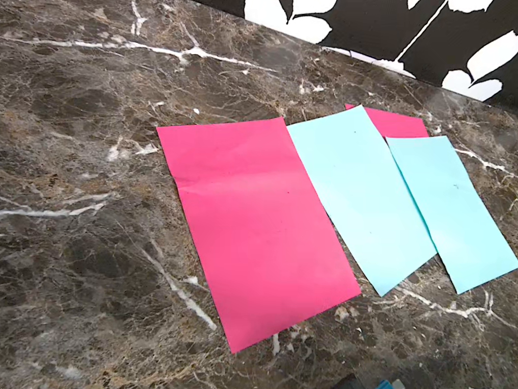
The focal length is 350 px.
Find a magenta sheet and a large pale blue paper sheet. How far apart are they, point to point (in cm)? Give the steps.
Magenta sheet: at (278, 274), depth ≈ 32.5 cm
Large pale blue paper sheet: at (344, 153), depth ≈ 43.8 cm
Difference across the image ≈ 14.8 cm
Depth difference = 43.8 - 32.5 = 11.3 cm
Total distance = √(difference across the image² + depth difference²) = √(14.8² + 11.3²) = 18.6 cm
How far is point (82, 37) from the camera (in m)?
0.348
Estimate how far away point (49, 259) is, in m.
0.252
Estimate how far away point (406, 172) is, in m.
0.475
